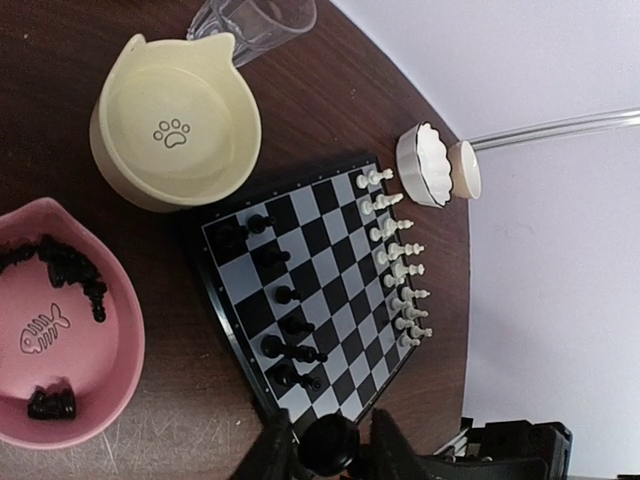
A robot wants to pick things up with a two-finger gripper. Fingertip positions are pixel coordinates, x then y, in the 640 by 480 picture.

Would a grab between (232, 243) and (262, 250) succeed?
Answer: No

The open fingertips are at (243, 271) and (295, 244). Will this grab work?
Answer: Yes

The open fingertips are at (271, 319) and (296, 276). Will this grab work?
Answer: Yes

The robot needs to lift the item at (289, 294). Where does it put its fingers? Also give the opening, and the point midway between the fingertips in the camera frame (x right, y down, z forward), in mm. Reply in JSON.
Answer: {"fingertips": [[268, 324], [299, 271]], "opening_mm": 57, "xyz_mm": [-39, 40, 284]}

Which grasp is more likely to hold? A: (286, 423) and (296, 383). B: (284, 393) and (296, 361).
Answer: B

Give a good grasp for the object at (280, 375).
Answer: [[284, 397], [295, 356]]

